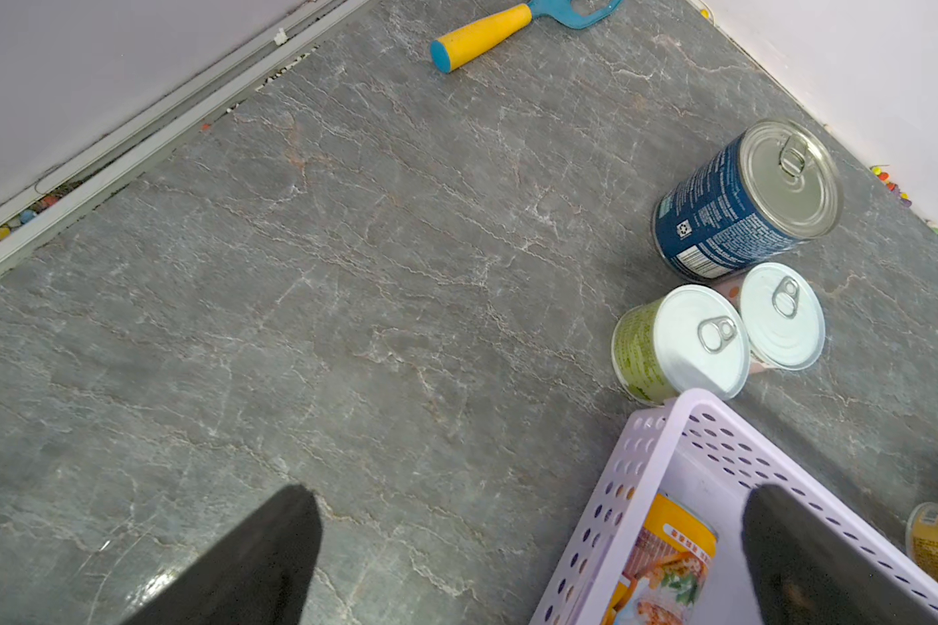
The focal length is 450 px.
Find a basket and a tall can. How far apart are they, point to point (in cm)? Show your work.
Basket: pixel (719, 463), depth ~ 32.3 cm
Tall can: pixel (758, 200), depth ~ 29.1 cm
Offset across the image ~ 17.4 cm
Depth offset = 32.3 - 29.1 = 3.2 cm
Total distance = sqrt(offset across the image**2 + depth offset**2) = sqrt(17.4**2 + 3.2**2) = 17.7 cm
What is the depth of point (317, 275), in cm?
30.3
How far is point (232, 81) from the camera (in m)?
0.338
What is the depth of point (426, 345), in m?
0.311
